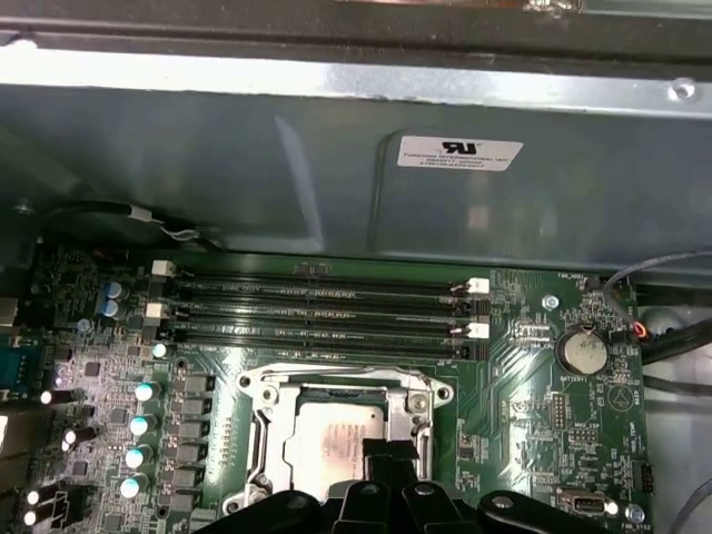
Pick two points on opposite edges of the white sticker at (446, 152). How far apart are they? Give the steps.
Real size ≈ 3.0 cm
Edges: (400, 150), (515, 156)
Size in the image = √((515 − 400)² + (156 − 150)²) = 115 px
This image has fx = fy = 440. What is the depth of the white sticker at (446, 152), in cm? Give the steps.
Distance = focal length × real size / size in the image = 440 × 3.0 / 115 = 11.5 cm
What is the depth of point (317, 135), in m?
0.110
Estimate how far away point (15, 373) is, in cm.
20.2
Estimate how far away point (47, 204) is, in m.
0.169
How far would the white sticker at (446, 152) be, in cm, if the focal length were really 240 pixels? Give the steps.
Distance = focal length × real size / size in the image = 240 × 3.0 / 115 = 6.3 cm
